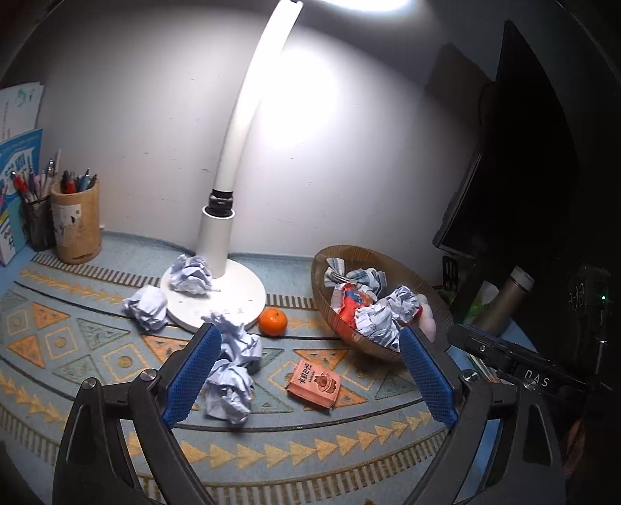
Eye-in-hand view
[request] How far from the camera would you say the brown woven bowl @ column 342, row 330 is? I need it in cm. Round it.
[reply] Approx. 28 centimetres
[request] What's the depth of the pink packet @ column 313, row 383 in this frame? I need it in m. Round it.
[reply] Approx. 0.24 metres
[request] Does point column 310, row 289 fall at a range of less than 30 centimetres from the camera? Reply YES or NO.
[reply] NO
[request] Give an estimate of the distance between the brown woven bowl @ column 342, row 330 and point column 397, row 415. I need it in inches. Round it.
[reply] Approx. 6 inches
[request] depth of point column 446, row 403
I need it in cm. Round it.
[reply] Approx. 6 centimetres
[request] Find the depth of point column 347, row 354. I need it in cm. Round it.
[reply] Approx. 32 centimetres
